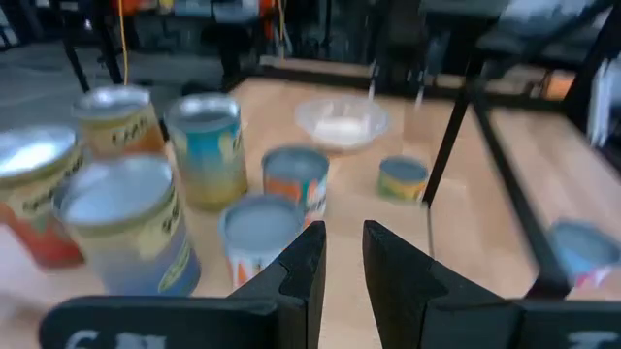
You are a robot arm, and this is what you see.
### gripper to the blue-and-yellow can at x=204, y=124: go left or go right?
Confirmed: left.

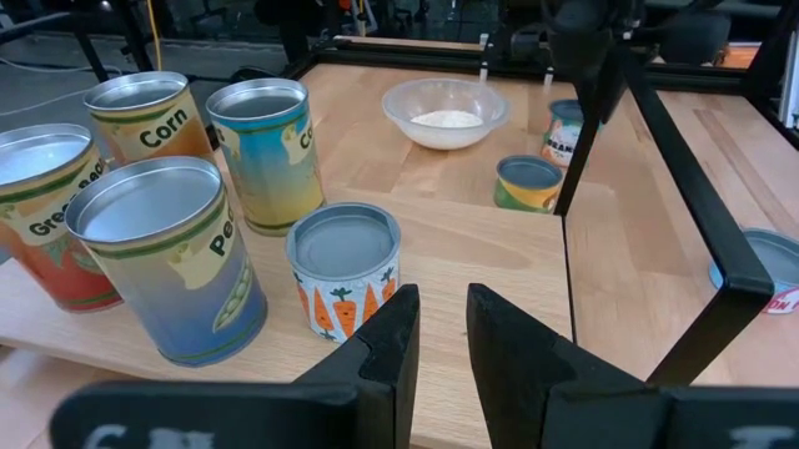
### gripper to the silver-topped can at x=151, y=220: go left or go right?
Confirmed: left.

